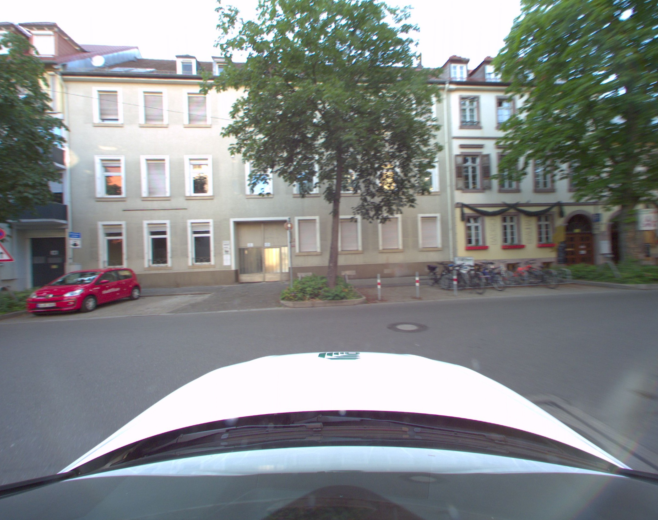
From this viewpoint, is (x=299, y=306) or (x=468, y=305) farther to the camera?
(x=299, y=306)

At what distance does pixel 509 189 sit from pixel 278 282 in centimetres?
1571

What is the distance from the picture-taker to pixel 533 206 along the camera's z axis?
16004mm

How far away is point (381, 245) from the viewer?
15.5m

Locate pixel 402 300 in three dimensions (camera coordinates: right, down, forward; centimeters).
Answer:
(262, 142, 897)

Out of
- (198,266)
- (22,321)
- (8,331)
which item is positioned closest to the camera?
(8,331)

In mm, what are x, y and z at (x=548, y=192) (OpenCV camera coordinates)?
(14319, -4315, 16104)

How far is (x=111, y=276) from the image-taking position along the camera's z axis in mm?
10743

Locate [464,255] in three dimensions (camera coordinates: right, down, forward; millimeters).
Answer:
(8556, -262, 15804)

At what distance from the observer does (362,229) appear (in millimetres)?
15380

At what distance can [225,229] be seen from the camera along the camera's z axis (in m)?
14.9

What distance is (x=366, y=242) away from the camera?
1540 cm

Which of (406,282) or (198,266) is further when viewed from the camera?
(198,266)

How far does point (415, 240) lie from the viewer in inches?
614

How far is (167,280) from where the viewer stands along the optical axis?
1473 cm

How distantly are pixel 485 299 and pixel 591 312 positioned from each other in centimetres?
267

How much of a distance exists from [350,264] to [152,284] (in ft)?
37.3

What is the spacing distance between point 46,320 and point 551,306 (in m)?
15.0

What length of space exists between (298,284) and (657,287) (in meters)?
13.6

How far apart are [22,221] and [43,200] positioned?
14.3 ft

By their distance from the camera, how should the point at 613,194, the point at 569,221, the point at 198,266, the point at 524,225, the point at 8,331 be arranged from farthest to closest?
the point at 569,221, the point at 524,225, the point at 198,266, the point at 613,194, the point at 8,331

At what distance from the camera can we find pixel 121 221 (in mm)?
14636

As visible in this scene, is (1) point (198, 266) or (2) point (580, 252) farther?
(2) point (580, 252)
